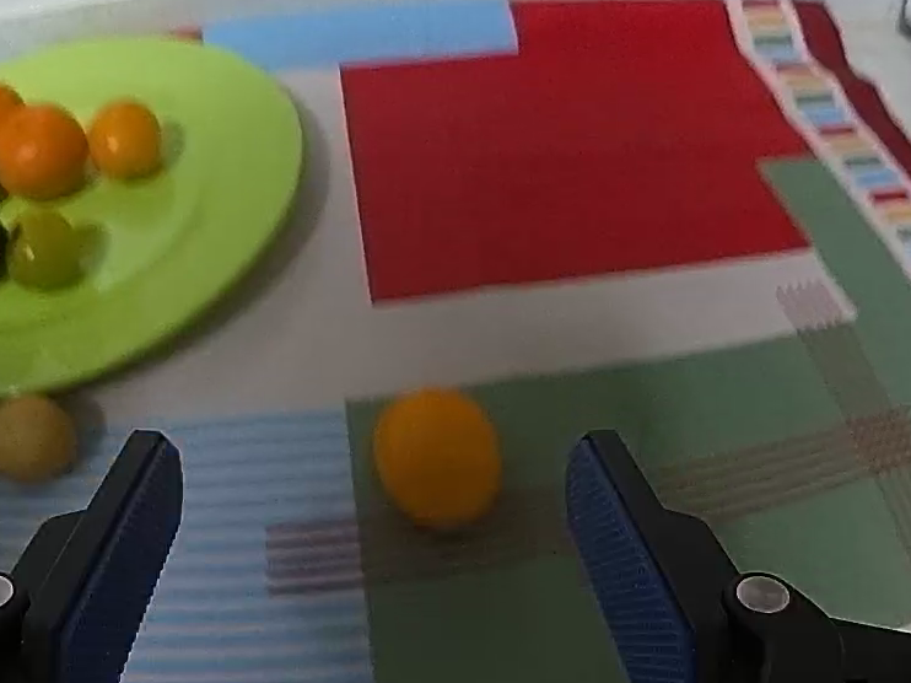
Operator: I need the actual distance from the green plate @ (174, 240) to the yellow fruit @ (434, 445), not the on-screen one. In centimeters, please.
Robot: roughly 13.2 centimetres
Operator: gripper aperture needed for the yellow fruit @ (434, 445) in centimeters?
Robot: roughly 3.2 centimetres
